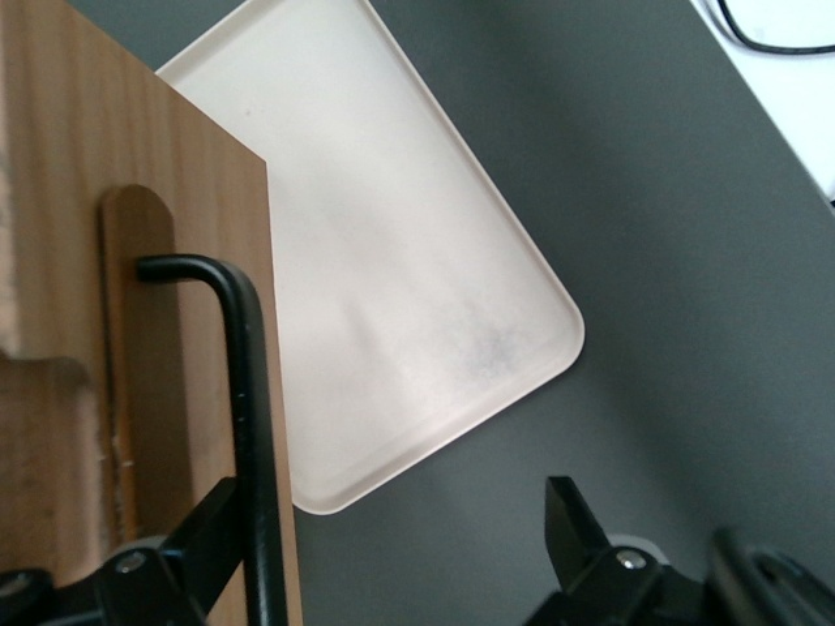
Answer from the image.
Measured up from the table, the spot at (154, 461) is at twenty-six centimetres.
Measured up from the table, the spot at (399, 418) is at zero centimetres.
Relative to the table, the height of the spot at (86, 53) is twenty-seven centimetres.
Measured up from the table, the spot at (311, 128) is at zero centimetres.
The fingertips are twenty-four centimetres off the table.
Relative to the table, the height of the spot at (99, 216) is twenty-seven centimetres.
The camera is thirty-nine centimetres above the table.
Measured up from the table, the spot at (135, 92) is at twenty-five centimetres.
